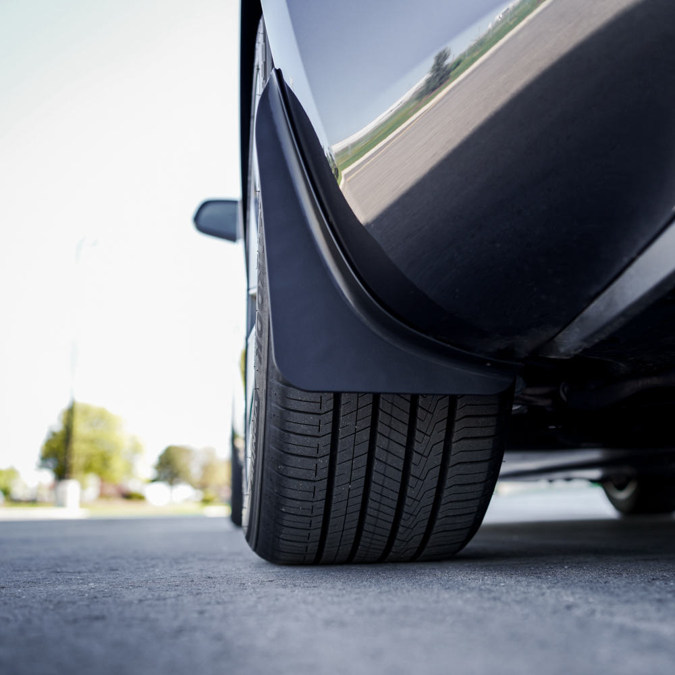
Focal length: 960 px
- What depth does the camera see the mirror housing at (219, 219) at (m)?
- About 4.365 meters
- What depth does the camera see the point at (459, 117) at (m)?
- About 2.232 meters
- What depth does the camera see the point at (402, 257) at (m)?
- About 2.406 meters
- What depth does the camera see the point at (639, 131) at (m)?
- About 2.149 meters
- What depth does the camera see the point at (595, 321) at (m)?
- About 2.406 meters
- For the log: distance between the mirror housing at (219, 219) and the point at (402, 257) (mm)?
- About 2107 millimeters
